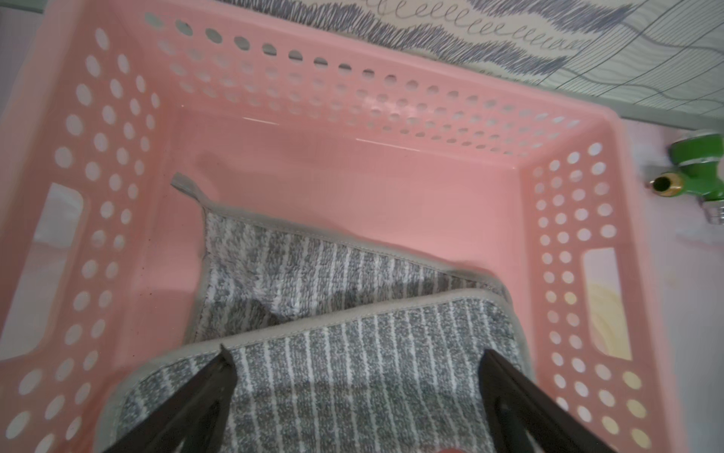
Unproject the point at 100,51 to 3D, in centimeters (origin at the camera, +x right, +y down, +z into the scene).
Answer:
(-13.1, -8.1, 12.9)

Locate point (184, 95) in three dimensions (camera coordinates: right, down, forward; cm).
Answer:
(-12.8, -8.7, 18.7)

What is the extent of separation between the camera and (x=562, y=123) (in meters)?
0.19

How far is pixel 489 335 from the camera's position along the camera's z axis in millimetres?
183

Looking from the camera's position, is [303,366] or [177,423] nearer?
[177,423]

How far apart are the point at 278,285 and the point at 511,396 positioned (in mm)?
130

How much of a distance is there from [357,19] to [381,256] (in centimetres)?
19.4

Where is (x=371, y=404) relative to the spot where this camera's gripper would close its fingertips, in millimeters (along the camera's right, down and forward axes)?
(8, 60, 69)

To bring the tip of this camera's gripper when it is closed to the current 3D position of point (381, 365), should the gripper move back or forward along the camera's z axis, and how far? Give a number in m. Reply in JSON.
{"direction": "forward", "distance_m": 0.075}

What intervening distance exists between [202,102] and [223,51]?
5.1 cm

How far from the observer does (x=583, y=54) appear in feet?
0.83

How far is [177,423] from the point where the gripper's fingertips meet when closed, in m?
0.06

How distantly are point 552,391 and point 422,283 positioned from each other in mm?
128

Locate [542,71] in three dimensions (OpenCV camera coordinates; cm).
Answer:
(19.5, -14.8, 26.8)

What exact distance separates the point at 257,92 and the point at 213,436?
0.617ft

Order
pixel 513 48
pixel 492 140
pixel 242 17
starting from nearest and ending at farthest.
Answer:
pixel 242 17
pixel 492 140
pixel 513 48

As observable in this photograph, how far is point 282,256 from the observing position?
0.17 meters

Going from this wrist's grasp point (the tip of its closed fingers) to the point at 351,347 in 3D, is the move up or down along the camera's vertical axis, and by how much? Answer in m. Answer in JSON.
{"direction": "down", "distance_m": 0.026}

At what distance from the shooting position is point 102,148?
0.13 m

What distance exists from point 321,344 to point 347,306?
30mm

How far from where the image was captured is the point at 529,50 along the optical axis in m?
0.25

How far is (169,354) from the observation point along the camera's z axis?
0.14 meters

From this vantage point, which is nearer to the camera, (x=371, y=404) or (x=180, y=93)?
(x=371, y=404)

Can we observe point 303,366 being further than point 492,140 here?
No

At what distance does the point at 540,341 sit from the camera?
211 mm

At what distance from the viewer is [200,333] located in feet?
0.53

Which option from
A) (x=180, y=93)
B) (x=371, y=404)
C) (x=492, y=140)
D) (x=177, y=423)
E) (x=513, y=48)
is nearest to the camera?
(x=177, y=423)
